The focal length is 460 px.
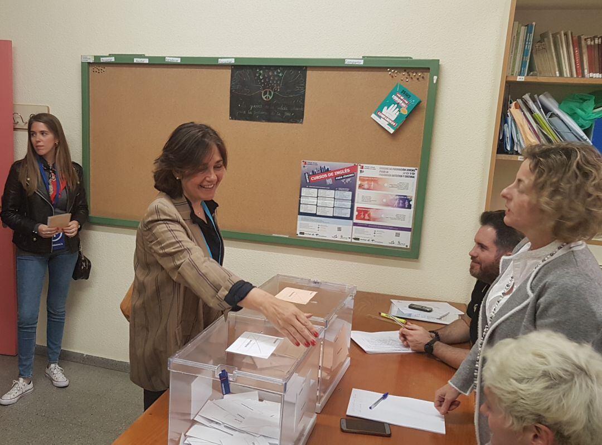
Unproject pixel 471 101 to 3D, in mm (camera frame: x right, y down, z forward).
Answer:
(894, -633, 2414)

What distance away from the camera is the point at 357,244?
265 centimetres

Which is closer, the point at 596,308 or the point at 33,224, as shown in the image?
the point at 596,308

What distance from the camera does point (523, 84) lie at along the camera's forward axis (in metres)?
2.32

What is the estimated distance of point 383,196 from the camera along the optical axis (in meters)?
2.58

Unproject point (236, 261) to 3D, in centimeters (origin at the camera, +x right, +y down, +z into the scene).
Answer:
(-40, 24, 287)

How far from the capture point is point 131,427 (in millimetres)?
1226

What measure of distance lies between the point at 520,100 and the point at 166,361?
1932mm

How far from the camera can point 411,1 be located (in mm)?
2426

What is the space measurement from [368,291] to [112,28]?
2254mm

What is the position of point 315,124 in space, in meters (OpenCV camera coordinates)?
(0.08, -0.56, 2.61)

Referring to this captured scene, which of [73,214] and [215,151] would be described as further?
[73,214]

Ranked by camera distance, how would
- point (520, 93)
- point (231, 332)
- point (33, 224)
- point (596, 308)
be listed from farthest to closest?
point (33, 224) → point (520, 93) → point (231, 332) → point (596, 308)

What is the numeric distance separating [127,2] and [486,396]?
290 centimetres

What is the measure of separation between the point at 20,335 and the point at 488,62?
318 cm

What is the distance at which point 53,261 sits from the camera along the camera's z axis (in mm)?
2969

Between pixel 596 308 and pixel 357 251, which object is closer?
pixel 596 308

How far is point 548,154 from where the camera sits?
3.74ft

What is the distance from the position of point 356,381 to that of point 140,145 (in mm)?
2087

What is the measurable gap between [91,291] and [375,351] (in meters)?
2.24

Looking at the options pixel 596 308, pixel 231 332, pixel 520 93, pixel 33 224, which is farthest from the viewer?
pixel 33 224

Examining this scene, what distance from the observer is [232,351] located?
47.3 inches

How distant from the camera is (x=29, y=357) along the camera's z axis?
291 centimetres
